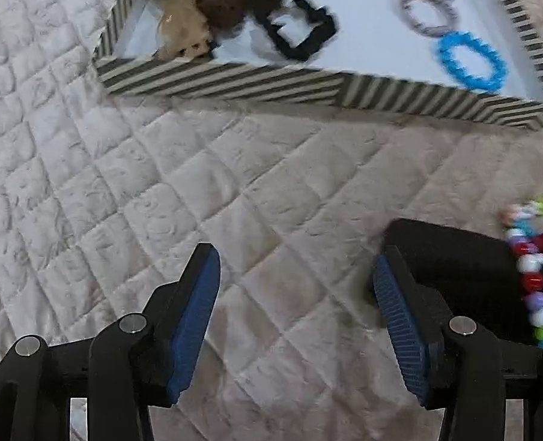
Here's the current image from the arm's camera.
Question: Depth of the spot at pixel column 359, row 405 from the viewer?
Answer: 16.4 cm

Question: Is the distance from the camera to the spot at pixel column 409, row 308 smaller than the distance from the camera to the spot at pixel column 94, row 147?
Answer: yes

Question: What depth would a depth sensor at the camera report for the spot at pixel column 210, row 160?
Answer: 20.2 cm

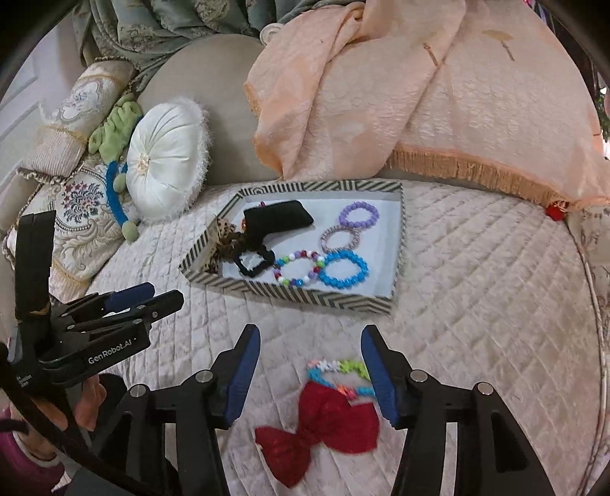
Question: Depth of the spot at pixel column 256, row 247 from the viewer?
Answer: 36.0 cm

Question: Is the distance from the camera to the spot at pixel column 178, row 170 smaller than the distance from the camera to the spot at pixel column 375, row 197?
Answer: no

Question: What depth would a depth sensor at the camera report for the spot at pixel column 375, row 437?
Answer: 15.5 cm

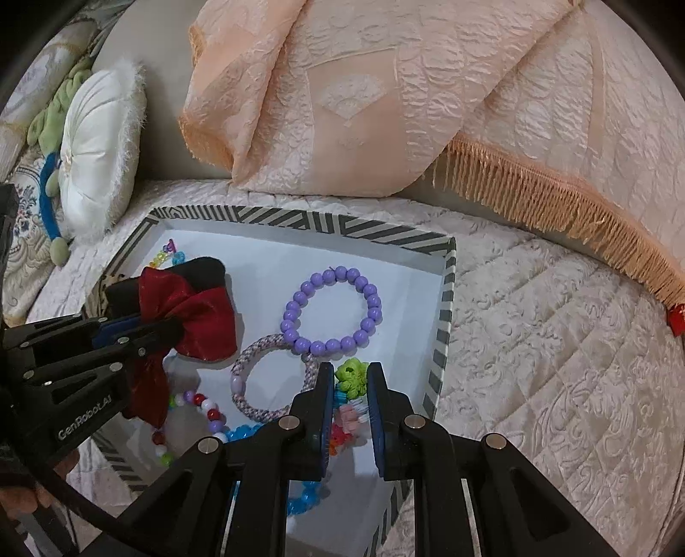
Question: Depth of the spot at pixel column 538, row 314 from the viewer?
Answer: 15.7 cm

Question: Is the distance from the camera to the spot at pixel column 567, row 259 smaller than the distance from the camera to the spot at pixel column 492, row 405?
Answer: no

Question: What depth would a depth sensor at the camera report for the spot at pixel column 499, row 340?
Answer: 15.2 cm

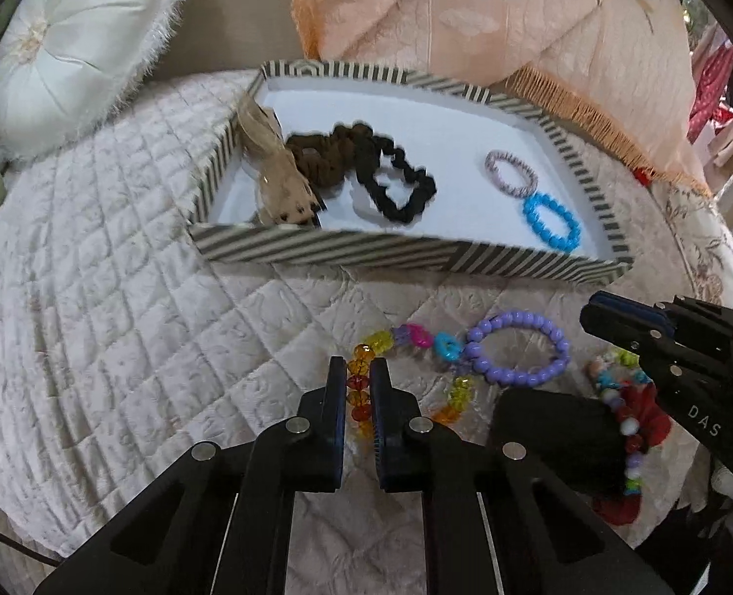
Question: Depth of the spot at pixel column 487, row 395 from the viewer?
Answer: 15.3 cm

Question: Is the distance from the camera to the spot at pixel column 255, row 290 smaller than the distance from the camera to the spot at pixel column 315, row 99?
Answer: yes

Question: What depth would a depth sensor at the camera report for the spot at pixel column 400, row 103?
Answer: 26.9 cm

